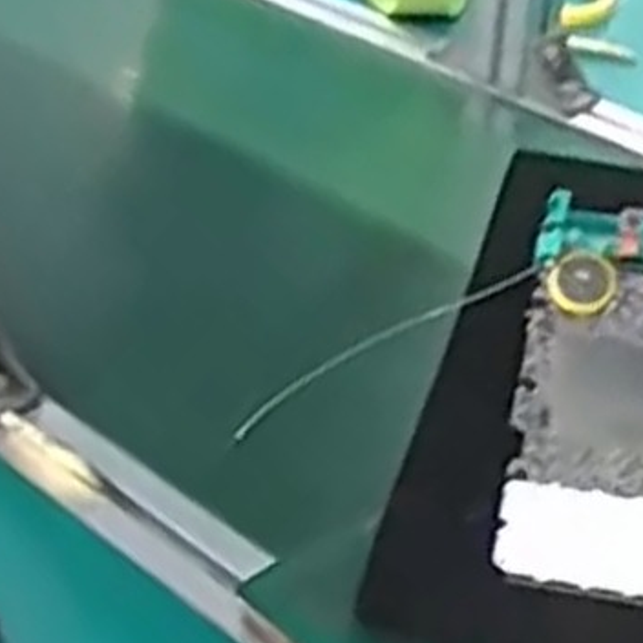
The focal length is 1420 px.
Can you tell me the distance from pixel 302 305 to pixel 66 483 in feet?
1.419

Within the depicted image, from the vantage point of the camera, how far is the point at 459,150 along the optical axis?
3.173ft

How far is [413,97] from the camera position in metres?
0.959

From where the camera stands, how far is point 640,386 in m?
0.528

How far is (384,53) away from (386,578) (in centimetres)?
51.0

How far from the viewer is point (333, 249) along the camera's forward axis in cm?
100.4

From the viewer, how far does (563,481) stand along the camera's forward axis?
520mm

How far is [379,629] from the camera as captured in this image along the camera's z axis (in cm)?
50.9

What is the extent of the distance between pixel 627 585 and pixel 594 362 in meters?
0.085

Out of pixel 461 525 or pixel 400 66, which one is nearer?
pixel 461 525

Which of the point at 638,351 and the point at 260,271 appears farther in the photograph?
the point at 260,271

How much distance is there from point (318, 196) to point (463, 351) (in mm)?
443

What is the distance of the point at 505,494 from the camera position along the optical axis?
1.706ft

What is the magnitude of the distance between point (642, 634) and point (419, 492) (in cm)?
9.7

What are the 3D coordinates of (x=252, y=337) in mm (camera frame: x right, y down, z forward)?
(-50, 11, 1027)

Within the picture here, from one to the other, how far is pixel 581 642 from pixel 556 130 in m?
0.515

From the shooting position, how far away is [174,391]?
1015mm

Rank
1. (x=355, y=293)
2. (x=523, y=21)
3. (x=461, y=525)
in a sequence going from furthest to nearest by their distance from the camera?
(x=355, y=293) → (x=523, y=21) → (x=461, y=525)

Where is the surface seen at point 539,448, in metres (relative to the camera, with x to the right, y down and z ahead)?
(0.081, 0.047, 0.526)

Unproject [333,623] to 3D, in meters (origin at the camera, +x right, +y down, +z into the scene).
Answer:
(0.004, 0.110, 0.513)

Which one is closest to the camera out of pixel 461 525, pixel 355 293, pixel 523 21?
pixel 461 525

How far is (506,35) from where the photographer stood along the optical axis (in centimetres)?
92.6

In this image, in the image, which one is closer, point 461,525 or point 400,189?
point 461,525
